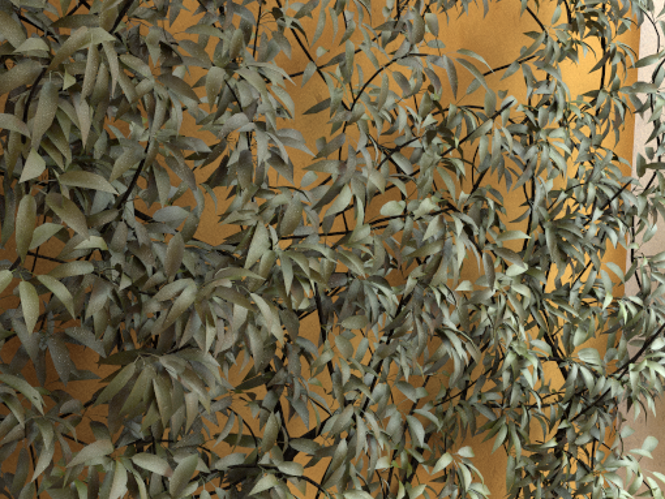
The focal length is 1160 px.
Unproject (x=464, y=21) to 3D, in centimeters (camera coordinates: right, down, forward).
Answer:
(32, -56, 280)

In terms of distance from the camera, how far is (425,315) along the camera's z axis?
2074 mm

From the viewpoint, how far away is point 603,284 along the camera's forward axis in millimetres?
2982

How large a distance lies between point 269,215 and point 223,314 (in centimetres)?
38

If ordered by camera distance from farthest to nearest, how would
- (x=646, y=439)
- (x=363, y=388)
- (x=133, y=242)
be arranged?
(x=646, y=439)
(x=363, y=388)
(x=133, y=242)

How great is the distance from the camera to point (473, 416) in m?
2.77

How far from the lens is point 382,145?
2643 mm

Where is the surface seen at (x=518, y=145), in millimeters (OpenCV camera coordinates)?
(417, -234, 2567)

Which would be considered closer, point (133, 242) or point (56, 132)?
point (56, 132)

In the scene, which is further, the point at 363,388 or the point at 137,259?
the point at 363,388

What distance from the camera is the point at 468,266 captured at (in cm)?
285

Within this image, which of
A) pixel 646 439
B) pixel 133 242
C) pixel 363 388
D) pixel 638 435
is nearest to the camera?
pixel 133 242

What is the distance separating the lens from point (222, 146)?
210 centimetres

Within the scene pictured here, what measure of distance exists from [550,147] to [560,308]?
1.38 feet

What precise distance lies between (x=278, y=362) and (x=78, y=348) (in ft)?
1.20

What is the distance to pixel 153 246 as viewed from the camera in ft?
6.20

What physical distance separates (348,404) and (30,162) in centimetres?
86

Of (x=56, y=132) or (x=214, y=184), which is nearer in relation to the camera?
(x=56, y=132)

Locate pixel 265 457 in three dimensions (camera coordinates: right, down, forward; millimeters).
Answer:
(-117, 368, 2062)

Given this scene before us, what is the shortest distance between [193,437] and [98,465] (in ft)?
0.74

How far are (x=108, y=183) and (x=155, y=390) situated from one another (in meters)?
0.33

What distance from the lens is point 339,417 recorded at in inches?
82.3

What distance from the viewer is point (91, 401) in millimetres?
1939
